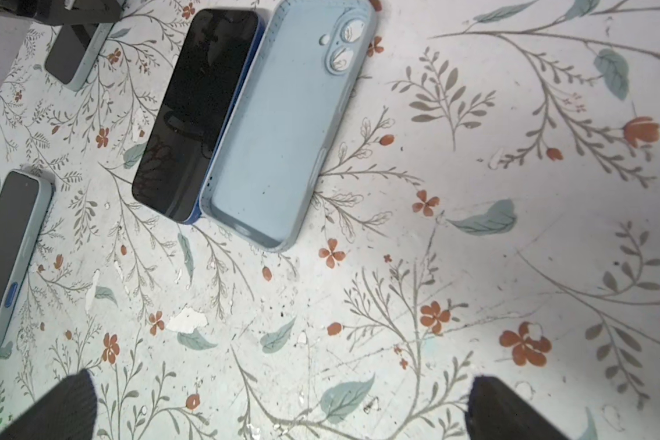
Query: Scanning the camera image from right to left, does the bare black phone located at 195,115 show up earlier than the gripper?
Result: no
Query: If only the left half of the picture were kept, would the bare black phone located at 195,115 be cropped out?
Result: no
